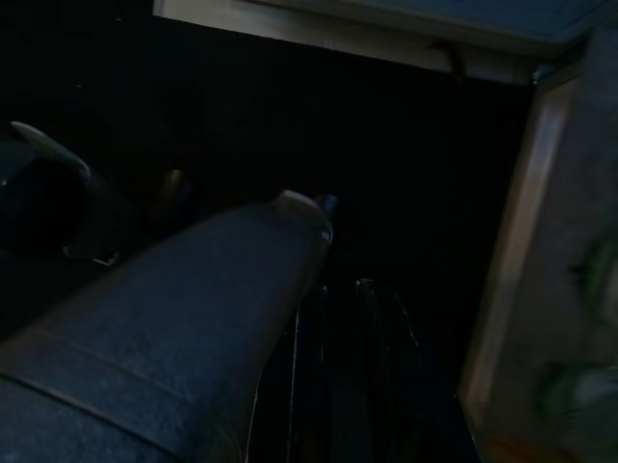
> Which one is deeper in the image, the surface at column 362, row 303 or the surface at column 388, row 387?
surface at column 362, row 303
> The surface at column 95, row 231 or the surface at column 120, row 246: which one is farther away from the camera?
surface at column 120, row 246
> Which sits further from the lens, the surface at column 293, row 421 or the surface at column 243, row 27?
surface at column 243, row 27
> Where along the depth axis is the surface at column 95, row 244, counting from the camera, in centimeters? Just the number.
36.1
